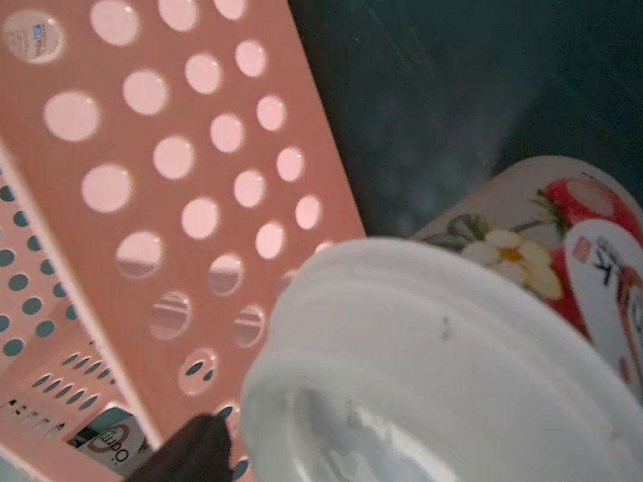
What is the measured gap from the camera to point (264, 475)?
0.093 m

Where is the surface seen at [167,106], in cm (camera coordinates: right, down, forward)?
(-3.3, -2.9, 11.8)

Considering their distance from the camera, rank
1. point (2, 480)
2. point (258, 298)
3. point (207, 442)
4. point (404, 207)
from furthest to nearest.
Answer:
1. point (2, 480)
2. point (404, 207)
3. point (258, 298)
4. point (207, 442)

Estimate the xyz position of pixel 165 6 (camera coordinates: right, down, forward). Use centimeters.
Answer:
(-3.5, -5.1, 11.7)

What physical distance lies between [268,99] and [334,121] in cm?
2.9

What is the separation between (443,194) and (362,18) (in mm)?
53

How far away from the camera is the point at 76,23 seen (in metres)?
0.105

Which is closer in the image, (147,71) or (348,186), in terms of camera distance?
(147,71)

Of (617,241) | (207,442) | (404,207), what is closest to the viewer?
(617,241)

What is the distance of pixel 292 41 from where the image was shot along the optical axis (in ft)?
0.466

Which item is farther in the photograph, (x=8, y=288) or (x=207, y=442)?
(x=8, y=288)

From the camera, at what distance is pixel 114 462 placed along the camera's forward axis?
0.799 feet

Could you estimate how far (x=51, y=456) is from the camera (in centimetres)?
25.6

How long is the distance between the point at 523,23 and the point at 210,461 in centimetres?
10.8

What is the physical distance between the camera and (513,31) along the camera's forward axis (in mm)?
106

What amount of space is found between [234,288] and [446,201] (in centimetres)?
6.2

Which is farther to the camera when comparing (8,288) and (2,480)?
(2,480)

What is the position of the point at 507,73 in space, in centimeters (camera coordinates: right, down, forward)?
(4.6, -3.9, 11.1)

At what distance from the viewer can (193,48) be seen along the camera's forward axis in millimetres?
121

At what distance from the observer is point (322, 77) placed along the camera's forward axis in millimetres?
153

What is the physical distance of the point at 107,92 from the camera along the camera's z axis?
109mm

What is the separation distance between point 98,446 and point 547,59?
0.241 m

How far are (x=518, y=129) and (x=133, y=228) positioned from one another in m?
0.090
